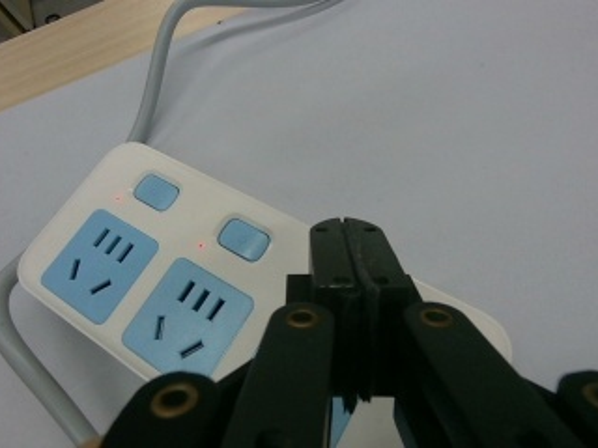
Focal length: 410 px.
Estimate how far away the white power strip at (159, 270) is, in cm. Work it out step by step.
True size ≈ 6.9 cm
Edge pixels: (108, 350), (218, 181)
Size in pixels = sqrt((218 - 108)^2 + (350 - 181)^2) = 202 px
Depth = focal length * true size / size in pixels = 410 * 6.9 / 202 = 14.0 cm
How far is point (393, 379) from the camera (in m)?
0.079
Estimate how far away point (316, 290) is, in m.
0.078
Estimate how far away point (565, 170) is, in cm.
17.0
